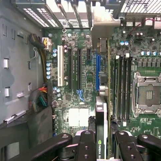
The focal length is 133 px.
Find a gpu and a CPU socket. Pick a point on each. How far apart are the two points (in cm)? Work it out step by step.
Gpu: at (101, 147), depth: about 13.2 cm
CPU socket: at (148, 94), depth: about 29.5 cm
Offset in the image plane: about 12.1 cm
Depth offset = 29.5 - 13.2 = 16.3 cm
Distance = sqrt(offset in the image plane^2 + depth offset^2) = sqrt(12.1^2 + 16.3^2) = 20.3 cm
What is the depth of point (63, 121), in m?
0.30
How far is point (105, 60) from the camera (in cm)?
29.1
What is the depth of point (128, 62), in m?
0.29
